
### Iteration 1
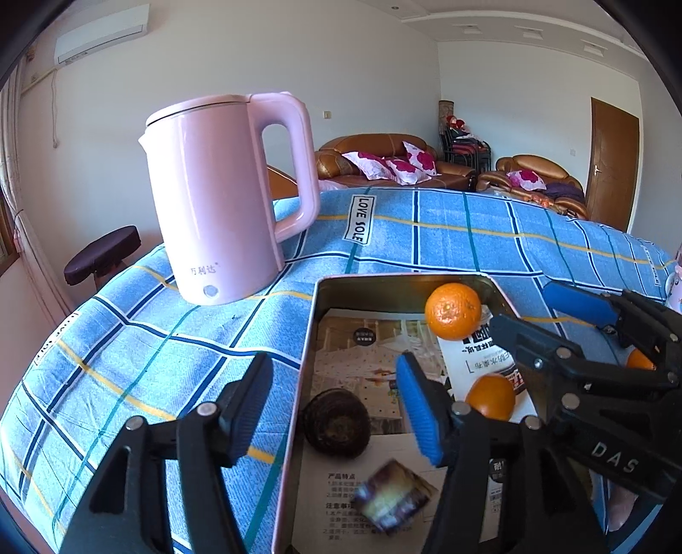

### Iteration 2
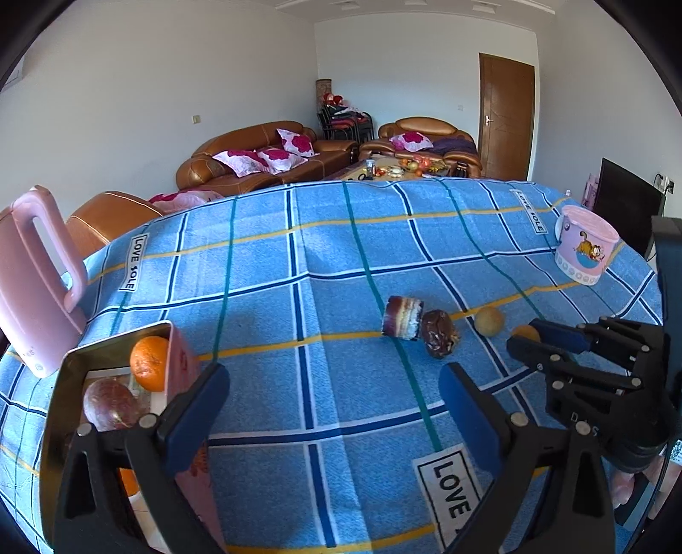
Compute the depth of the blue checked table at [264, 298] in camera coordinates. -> 0.8ft, roughly.
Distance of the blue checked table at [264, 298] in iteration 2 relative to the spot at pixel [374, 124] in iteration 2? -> Roughly 13.8ft in a straight line.
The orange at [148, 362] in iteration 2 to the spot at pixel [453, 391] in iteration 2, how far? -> Roughly 0.7ft in a straight line.
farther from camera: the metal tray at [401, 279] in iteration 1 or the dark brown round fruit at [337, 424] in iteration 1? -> The metal tray.
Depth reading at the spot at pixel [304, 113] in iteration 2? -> Somewhere near 10.6ft.
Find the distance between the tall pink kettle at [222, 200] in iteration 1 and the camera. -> Roughly 0.7ft.
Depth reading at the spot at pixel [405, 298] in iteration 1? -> Estimated at 0.7ft.
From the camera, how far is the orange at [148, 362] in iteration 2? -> It's about 0.5ft away.
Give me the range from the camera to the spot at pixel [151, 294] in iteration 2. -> Somewhere near 0.9ft.
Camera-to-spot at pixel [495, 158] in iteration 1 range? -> I'd estimate 10.1ft.
